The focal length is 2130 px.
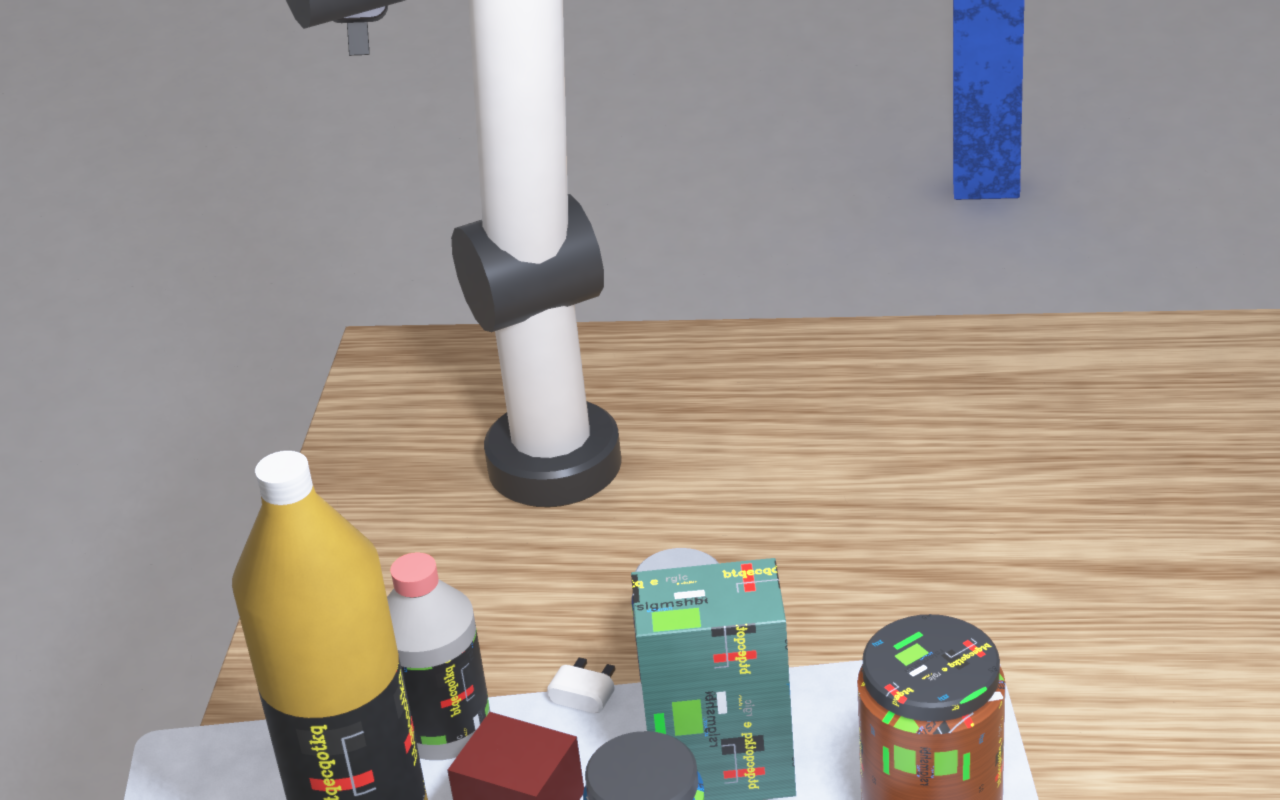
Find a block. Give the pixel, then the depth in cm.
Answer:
(517, 763), 137.5 cm

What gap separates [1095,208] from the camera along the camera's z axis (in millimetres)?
3561

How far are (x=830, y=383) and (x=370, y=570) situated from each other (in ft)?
2.05

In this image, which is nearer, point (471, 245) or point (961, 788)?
point (961, 788)

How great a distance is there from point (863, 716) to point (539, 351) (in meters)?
0.45

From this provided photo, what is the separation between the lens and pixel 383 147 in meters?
3.95

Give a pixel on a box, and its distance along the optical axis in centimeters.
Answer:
(719, 673), 133.3 centimeters

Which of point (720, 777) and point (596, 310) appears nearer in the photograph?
point (720, 777)

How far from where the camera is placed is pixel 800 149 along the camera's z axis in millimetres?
3808

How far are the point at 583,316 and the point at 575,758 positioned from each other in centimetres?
206.4

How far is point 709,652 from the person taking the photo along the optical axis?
1.32 m

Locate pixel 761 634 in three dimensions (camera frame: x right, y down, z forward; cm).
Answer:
(7.5, 14.5, 131.6)

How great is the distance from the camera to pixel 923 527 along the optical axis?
5.305ft

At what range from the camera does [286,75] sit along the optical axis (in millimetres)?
4225

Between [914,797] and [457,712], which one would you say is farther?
[457,712]

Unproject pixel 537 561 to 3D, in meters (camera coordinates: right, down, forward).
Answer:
(-0.078, 0.123, 1.623)

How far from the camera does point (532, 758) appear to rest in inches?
54.24

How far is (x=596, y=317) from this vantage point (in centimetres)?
342.0

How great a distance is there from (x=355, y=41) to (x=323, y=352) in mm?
1770
